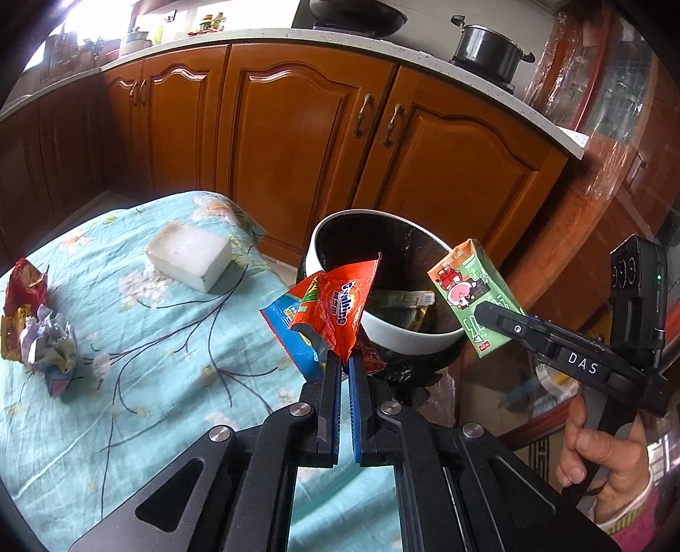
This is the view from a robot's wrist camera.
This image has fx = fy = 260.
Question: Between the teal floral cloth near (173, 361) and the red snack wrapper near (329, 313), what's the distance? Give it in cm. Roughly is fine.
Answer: 14 cm

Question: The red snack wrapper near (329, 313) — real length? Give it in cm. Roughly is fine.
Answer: 4 cm

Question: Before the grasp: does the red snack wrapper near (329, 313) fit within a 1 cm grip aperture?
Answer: No

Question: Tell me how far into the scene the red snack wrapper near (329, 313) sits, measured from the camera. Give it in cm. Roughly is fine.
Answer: 12 cm

